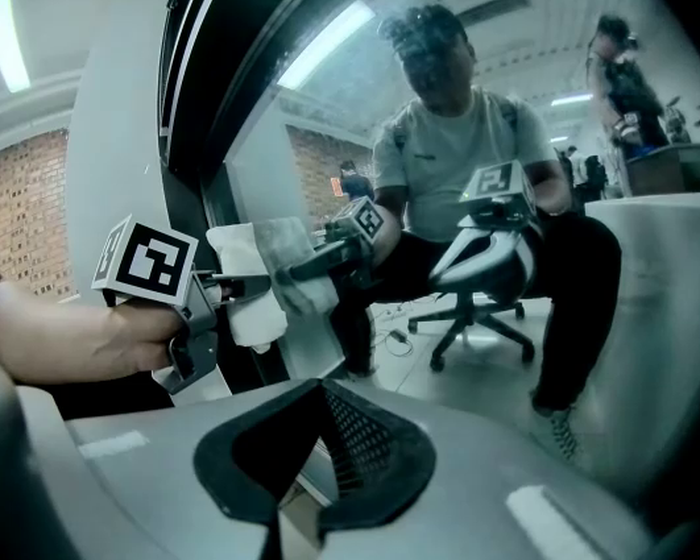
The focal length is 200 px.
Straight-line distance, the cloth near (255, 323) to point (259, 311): 16 mm.
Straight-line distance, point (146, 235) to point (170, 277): 43 mm.
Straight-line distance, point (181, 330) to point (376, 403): 182 mm.
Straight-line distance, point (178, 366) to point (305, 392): 158 mm.
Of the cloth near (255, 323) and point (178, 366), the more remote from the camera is the cloth near (255, 323).
